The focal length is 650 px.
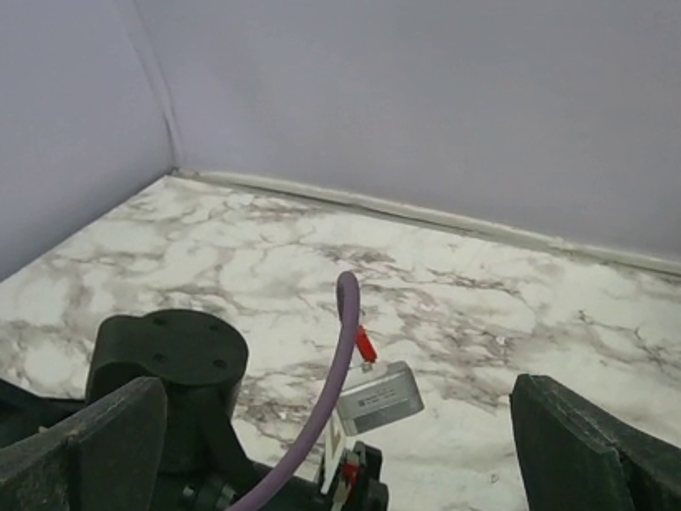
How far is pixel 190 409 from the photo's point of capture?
0.286 metres

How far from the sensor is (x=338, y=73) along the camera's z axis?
0.764m

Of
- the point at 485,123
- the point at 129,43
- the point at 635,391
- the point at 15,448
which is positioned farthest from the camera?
the point at 129,43

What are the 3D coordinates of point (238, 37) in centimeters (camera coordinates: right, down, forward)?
(-12.3, -26.4, 82.0)

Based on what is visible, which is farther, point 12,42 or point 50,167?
point 50,167

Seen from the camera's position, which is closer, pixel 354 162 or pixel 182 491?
pixel 182 491

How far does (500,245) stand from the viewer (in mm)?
705

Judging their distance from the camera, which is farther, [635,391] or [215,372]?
[635,391]

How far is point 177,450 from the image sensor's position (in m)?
0.293

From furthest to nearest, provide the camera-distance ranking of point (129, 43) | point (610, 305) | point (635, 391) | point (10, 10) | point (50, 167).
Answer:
point (129, 43), point (50, 167), point (10, 10), point (610, 305), point (635, 391)

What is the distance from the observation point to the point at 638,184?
0.625 metres

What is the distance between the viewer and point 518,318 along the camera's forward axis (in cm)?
60.1

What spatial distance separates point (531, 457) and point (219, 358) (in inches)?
7.76

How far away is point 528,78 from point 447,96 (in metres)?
0.093

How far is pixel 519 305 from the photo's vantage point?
2.023 ft

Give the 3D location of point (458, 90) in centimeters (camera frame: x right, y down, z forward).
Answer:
(12.3, -17.0, 68.4)

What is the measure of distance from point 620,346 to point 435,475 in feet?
0.680

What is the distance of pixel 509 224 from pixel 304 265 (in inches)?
9.31

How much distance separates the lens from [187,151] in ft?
3.299

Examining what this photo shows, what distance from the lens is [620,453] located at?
0.299 feet

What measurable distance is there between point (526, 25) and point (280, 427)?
42.4 cm

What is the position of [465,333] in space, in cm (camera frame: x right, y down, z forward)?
(11.6, 7.2, 59.5)

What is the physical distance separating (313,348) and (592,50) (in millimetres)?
369
